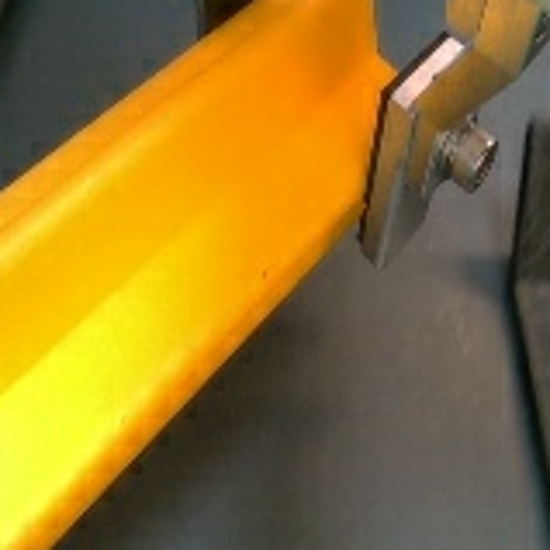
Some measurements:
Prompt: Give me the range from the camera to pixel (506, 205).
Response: 8.1 in or so.

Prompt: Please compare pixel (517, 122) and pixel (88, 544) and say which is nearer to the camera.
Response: The closer one is pixel (88, 544).

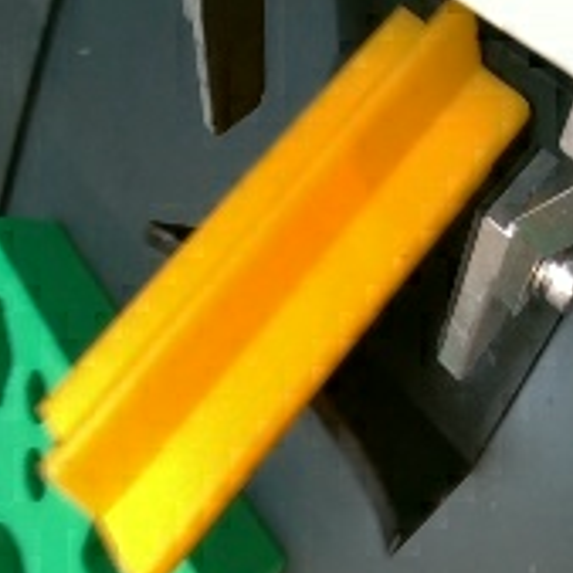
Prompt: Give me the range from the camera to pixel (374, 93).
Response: 5.9 in or so.

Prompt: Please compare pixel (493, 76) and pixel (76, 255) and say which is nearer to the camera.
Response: The closer one is pixel (493, 76).

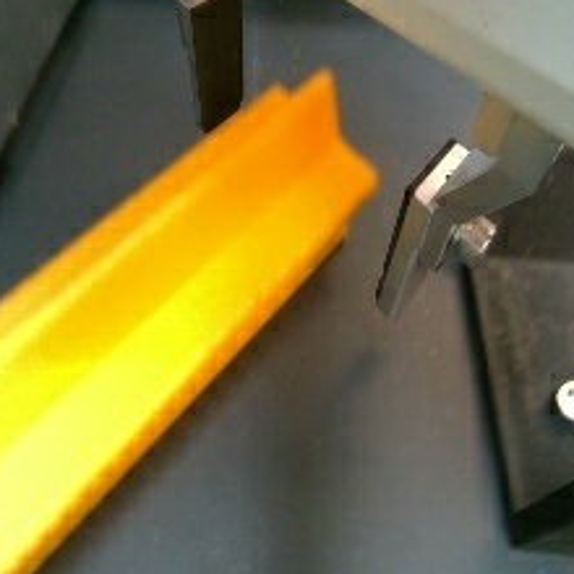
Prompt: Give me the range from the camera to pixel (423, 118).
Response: 8.1 in or so.

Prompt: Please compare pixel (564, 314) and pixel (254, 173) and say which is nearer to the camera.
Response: The closer one is pixel (254, 173).

